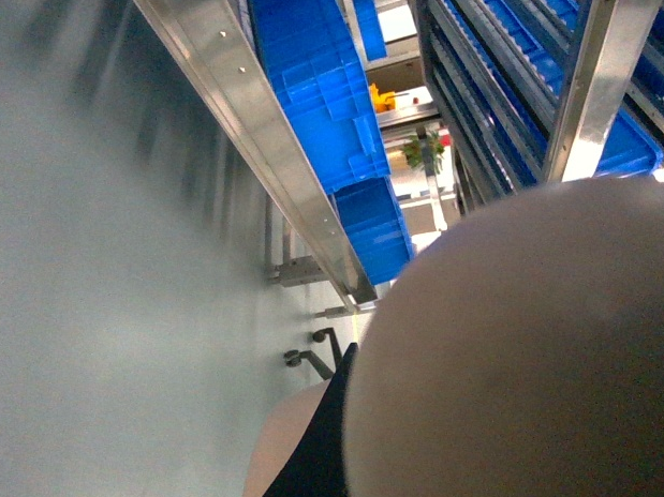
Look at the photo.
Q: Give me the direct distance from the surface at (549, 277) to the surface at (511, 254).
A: 0.007 metres
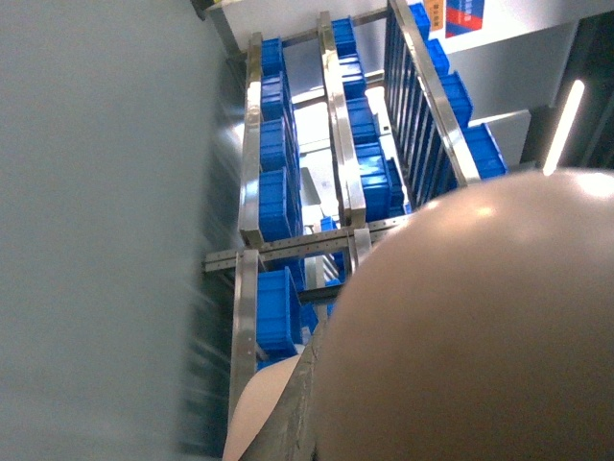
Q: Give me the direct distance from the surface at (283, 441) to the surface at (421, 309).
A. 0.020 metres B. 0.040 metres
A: B
